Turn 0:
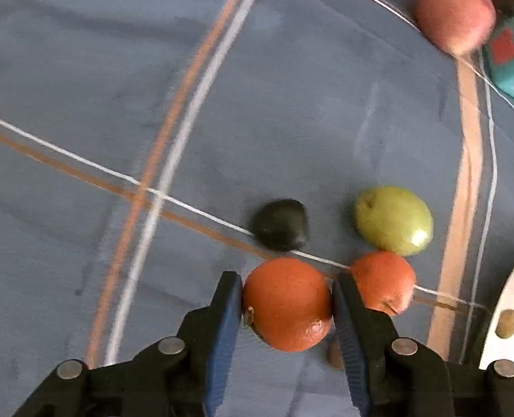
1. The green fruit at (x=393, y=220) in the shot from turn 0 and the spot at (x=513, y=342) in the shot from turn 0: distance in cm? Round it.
21 cm
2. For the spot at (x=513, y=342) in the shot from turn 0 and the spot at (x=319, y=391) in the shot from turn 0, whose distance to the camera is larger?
The spot at (x=513, y=342) in the shot from turn 0
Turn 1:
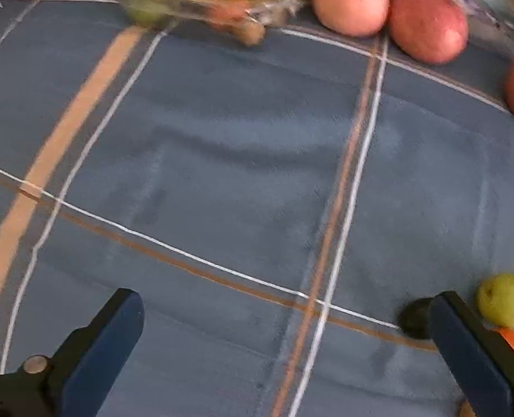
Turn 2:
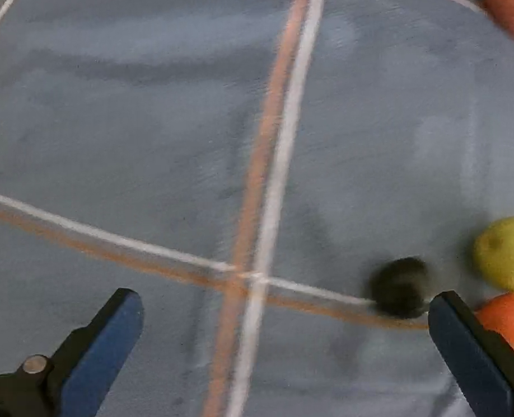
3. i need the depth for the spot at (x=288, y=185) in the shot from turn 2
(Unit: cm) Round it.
15 cm
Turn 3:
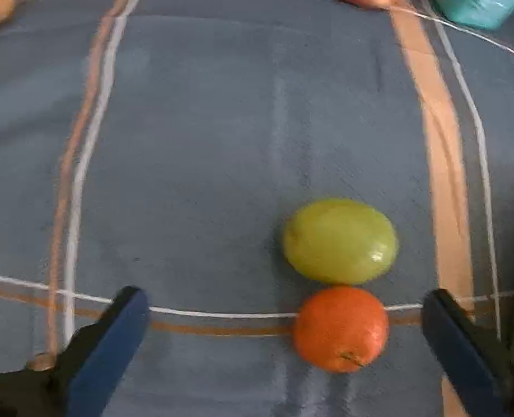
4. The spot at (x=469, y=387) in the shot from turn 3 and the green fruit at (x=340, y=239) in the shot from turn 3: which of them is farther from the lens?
The green fruit at (x=340, y=239) in the shot from turn 3
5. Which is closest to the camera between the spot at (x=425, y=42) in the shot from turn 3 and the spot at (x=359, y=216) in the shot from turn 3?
The spot at (x=359, y=216) in the shot from turn 3
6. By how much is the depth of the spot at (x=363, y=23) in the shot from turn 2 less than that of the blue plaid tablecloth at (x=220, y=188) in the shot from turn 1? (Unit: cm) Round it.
6 cm
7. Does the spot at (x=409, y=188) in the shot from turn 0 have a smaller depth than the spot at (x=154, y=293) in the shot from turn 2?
No
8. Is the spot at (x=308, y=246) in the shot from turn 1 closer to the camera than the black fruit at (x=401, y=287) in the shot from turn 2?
No
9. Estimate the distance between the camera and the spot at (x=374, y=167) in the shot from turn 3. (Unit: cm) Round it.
18 cm
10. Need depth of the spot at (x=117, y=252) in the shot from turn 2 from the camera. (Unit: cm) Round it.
14 cm
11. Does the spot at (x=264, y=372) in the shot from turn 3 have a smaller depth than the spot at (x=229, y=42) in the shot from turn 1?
Yes
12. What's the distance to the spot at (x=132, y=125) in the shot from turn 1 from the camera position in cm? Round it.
25 cm
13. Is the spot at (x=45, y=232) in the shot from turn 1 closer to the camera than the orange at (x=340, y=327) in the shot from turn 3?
No
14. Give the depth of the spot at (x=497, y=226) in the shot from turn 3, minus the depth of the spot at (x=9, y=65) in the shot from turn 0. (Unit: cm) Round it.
3 cm
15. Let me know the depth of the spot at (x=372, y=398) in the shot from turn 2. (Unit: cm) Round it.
14 cm
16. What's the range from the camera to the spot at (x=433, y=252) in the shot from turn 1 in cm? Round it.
21 cm
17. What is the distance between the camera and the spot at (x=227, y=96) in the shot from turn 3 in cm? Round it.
18 cm
